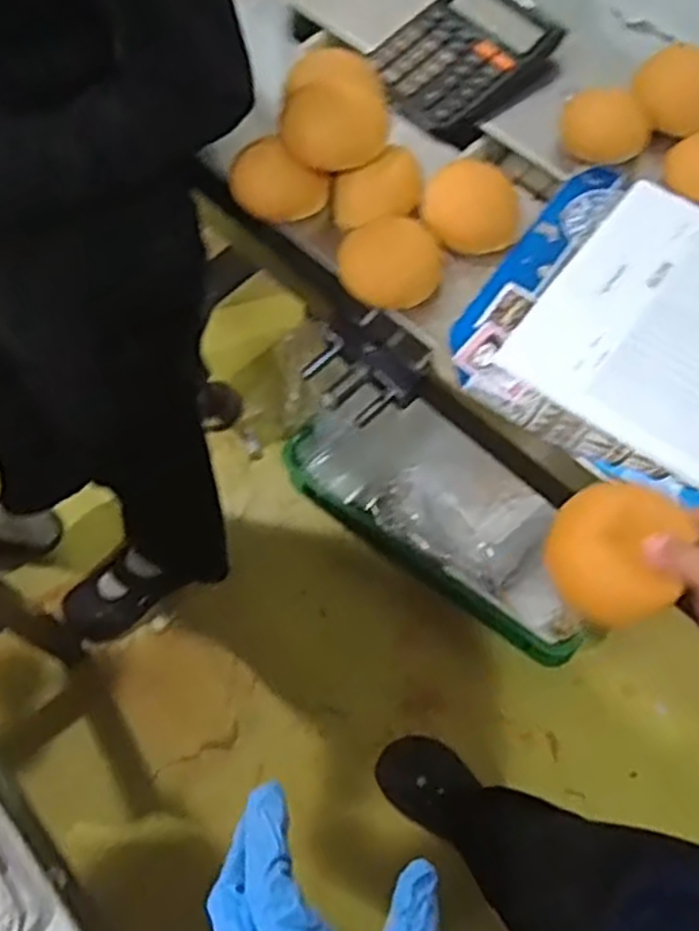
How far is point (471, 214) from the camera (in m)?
0.622
